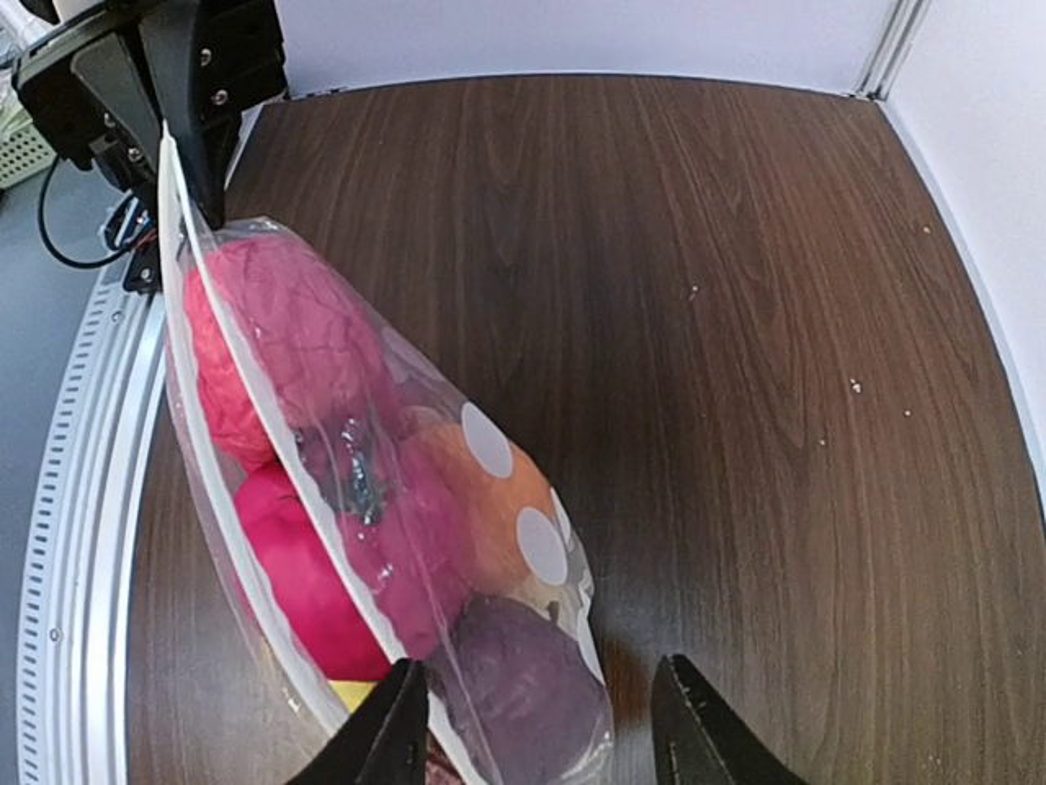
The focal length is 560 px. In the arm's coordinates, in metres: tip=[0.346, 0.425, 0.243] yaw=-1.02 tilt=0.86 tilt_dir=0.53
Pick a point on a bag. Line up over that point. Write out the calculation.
Bag: at (335, 434)
Spot straight below the gripper: (532, 654)
Gap right in the image ≈ -0.048 m
Gap up in the image ≈ 0.055 m
Image right, in the arm's axes = (cos(yaw), sin(yaw)) = (cos(-1.02), sin(-1.02)) = (0.523, -0.852)
Image up, in the arm's axes = (-sin(yaw), cos(yaw)) = (0.852, 0.523)
Move = gap right × image right + gap up × image up = -0.048 × (0.523, -0.852) + 0.055 × (0.852, 0.523) = (0.022, 0.070) m
New position = tip + move = (0.346, 0.425) + (0.022, 0.070) = (0.368, 0.495) m
Distance to move = √(0.022² + 0.070²) = 0.073 m
Already lined up (within 0.02 m)? 0.073 ≥ 0.02, so no
